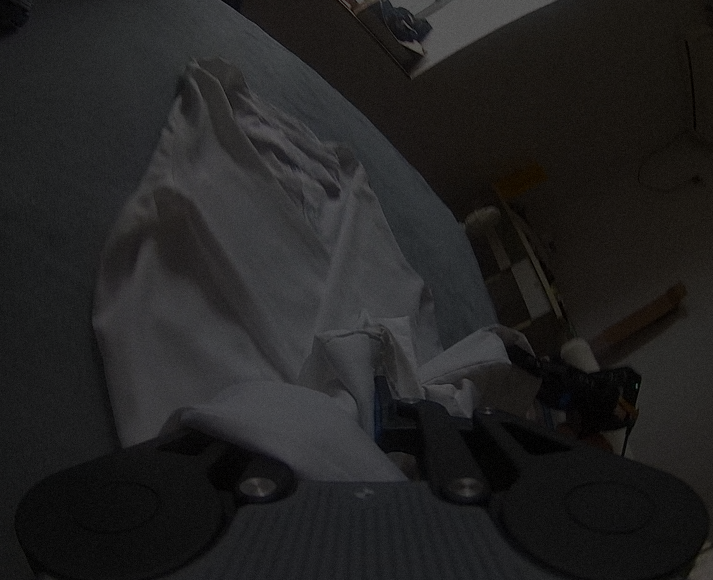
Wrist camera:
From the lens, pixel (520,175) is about 1.68 metres away.
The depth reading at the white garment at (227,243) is 0.24 metres.
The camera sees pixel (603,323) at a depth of 1.47 metres.
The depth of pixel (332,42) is 1.20 metres.
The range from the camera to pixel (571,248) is 1.74 metres.
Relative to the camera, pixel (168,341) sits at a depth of 0.17 metres.
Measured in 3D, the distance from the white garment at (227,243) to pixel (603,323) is 1.83 metres.
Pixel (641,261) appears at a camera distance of 1.43 metres.
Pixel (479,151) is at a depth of 1.62 metres.
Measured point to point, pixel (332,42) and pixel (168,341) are 1.47 metres apart.
